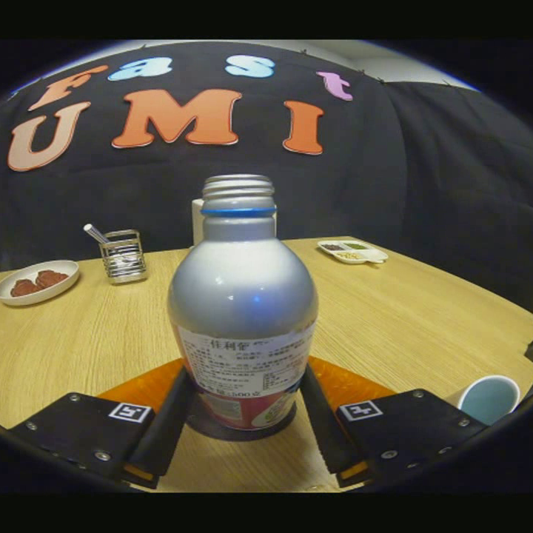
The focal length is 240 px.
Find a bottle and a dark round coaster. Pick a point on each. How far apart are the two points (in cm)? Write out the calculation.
Bottle: pixel (241, 293), depth ~ 7.9 cm
Dark round coaster: pixel (208, 430), depth ~ 13.0 cm
Offset in the image plane ~ 11.4 cm
Depth offset = 13.0 - 7.9 = 5.1 cm
Straight-line distance = sqrt(offset in the image plane**2 + depth offset**2) = sqrt(11.4**2 + 5.1**2) = 12.5 cm
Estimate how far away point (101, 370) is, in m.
0.185
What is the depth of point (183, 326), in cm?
8.7
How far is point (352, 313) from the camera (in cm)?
27.0
